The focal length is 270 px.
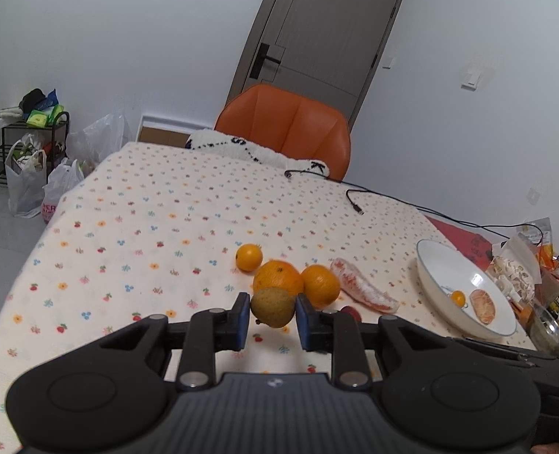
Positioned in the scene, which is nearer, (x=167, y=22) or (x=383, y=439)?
(x=383, y=439)

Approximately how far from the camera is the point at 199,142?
2.642ft

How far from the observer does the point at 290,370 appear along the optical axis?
0.563 feet

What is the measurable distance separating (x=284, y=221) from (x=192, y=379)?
29.9 cm

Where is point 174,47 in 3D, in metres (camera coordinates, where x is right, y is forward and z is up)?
(-0.596, 1.240, 1.042)

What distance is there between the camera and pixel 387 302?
250 mm

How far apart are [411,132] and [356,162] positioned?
48.2 cm

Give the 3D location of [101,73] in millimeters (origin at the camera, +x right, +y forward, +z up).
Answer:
(-1047, 1172, 921)

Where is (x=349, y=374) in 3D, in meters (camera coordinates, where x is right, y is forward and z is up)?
(0.018, 0.062, -0.038)

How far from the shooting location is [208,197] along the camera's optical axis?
1.132 feet

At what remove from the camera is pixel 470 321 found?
0.236 metres

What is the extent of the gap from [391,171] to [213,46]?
4.107ft

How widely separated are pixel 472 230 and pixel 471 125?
0.473 m

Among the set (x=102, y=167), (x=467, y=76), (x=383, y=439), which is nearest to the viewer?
(x=383, y=439)

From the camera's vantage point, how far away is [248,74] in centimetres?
145.0

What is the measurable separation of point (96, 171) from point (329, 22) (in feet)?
5.602

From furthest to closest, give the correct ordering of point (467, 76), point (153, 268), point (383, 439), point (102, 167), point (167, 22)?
1. point (167, 22)
2. point (467, 76)
3. point (102, 167)
4. point (153, 268)
5. point (383, 439)

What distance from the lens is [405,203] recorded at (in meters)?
0.684

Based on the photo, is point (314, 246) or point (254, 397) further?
point (314, 246)

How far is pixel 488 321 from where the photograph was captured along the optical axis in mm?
288

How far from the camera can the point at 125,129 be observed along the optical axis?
4.173 feet

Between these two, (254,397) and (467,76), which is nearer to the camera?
(254,397)

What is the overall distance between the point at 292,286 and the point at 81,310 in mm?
159
